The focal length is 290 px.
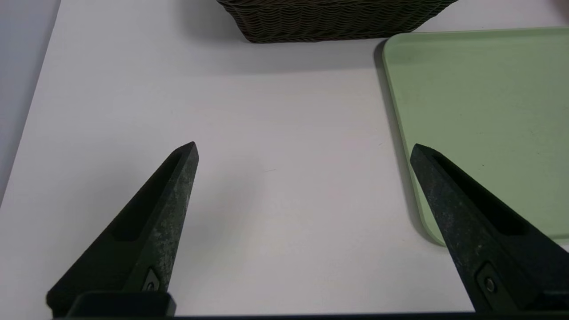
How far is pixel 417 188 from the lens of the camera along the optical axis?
29.7cm

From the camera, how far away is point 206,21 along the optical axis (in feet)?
1.262

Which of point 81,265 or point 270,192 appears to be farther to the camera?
point 270,192

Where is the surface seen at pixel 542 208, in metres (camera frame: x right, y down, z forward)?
(0.268, 0.049, 0.294)

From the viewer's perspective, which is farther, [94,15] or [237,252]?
[94,15]

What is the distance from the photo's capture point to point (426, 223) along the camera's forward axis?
0.928 ft

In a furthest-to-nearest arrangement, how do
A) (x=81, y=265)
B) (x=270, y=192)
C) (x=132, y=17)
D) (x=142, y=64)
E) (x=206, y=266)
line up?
(x=132, y=17) > (x=142, y=64) > (x=270, y=192) > (x=206, y=266) > (x=81, y=265)

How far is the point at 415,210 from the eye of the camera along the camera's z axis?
0.294m

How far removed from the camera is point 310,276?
269 mm

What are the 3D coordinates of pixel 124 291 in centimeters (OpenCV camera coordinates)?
(-3.4, 2.8, 6.1)

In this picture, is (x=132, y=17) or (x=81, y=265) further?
(x=132, y=17)

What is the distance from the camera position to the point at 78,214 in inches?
11.27

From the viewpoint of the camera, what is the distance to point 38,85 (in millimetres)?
342

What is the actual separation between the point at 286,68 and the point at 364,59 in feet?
0.332

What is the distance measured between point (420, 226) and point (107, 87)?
15.26 inches

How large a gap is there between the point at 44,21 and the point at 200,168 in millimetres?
294

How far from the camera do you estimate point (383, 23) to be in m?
0.346

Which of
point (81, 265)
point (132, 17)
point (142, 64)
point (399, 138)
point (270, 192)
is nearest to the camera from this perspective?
point (81, 265)

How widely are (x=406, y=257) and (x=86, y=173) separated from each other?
0.340m

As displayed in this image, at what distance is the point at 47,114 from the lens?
1.076 feet

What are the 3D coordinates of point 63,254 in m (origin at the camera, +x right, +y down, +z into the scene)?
(-0.211, 0.088, 0.272)

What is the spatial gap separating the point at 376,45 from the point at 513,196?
0.238 metres

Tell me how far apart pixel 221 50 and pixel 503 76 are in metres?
0.360
